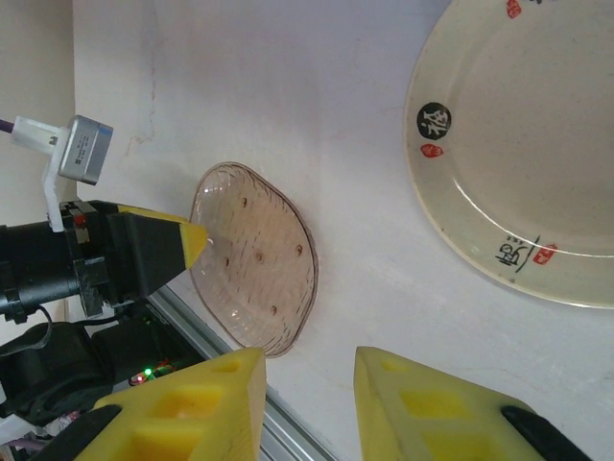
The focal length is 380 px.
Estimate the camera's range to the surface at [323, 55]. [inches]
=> The surface at [323, 55] lies at roughly 9.2 in from the camera.
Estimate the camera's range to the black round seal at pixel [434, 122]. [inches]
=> The black round seal at pixel [434, 122] lies at roughly 7.4 in from the camera.
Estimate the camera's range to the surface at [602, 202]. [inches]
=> The surface at [602, 202] lies at roughly 6.0 in from the camera.
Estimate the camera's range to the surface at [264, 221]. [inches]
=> The surface at [264, 221] lies at roughly 11.6 in from the camera.
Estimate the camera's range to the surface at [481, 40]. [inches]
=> The surface at [481, 40] lies at roughly 6.7 in from the camera.
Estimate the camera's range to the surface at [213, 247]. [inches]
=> The surface at [213, 247] lies at roughly 13.5 in from the camera.
